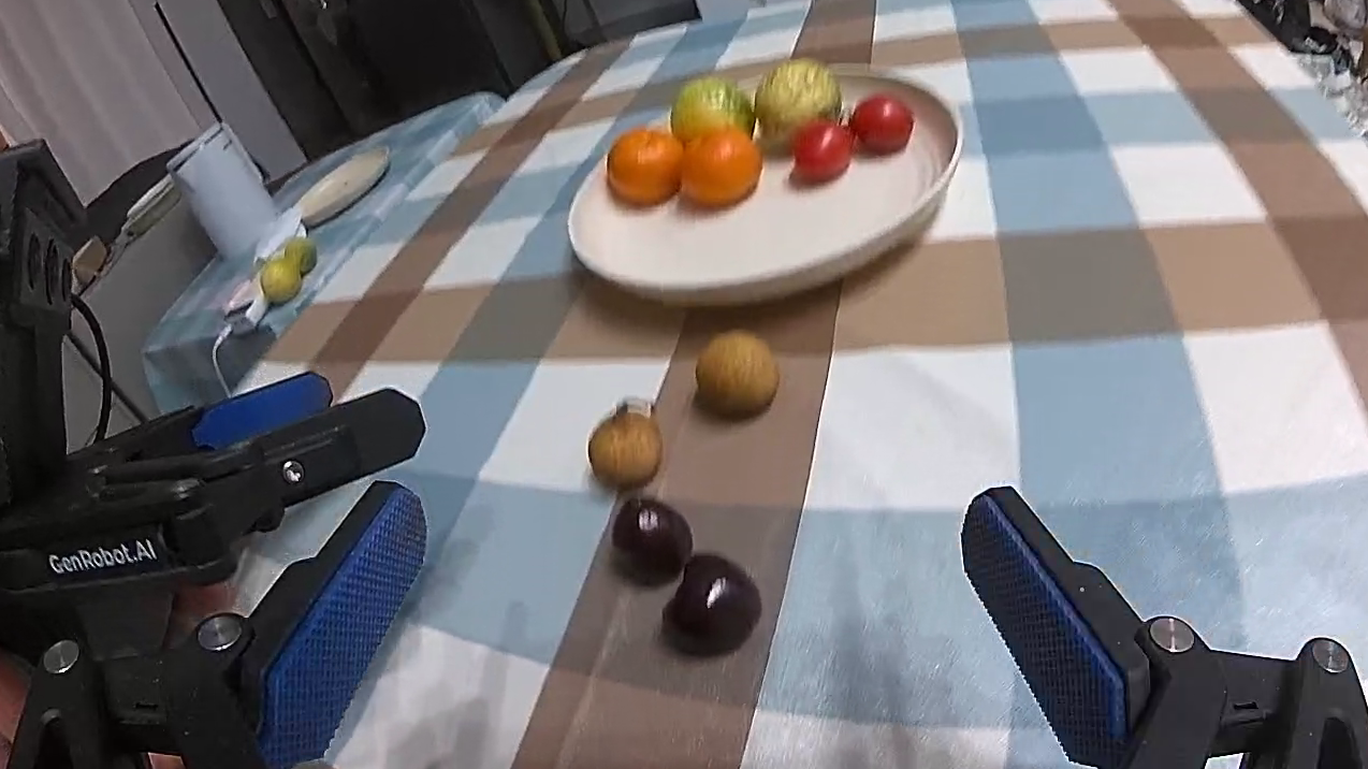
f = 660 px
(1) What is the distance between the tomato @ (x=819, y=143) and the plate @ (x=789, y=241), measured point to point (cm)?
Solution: Just about 5.7 cm.
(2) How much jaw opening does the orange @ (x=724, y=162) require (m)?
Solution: Around 0.040 m across.
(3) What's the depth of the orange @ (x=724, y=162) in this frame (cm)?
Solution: 32.4 cm, roughly.
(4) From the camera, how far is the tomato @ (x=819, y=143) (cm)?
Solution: Estimated at 31.8 cm.
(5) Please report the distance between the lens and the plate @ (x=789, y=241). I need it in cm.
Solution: About 30.2 cm.
